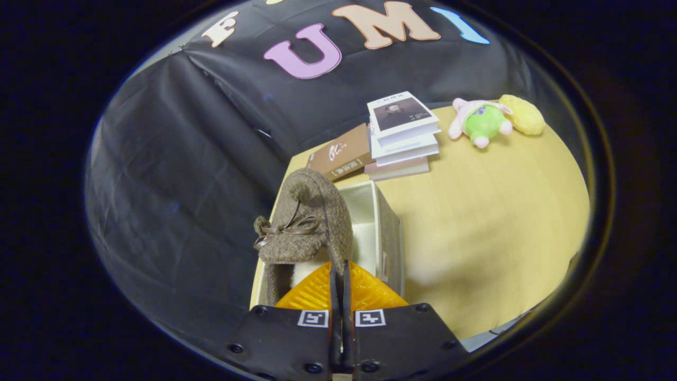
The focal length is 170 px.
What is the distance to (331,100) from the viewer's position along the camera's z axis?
0.702m

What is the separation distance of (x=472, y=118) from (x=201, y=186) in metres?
0.945

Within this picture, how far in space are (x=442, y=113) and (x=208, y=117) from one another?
1.023 m

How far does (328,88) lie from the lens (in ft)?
2.130

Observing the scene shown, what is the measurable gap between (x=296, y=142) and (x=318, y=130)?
151 mm

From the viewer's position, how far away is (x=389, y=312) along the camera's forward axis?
0.206 feet

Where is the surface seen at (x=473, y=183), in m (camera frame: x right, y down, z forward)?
(0.300, -0.037, 0.317)

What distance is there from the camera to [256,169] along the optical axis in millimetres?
802

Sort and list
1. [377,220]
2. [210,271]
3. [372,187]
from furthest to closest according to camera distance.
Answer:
[210,271] > [372,187] > [377,220]

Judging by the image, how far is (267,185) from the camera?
0.852 m

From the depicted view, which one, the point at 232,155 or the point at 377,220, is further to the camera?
the point at 232,155

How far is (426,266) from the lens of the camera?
0.926ft

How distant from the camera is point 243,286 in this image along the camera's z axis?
0.561 meters

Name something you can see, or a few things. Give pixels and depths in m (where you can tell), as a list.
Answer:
- yellow wooden table (492, 222)
- brown woolly shoe (309, 222)
- open storage box (390, 232)
- brown book (341, 154): 0.502 m

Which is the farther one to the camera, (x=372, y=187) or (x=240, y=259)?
(x=240, y=259)

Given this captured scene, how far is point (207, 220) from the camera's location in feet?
1.712

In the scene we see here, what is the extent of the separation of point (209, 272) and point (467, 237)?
2.677ft

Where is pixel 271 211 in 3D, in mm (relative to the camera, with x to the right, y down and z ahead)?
(-366, 86, 832)
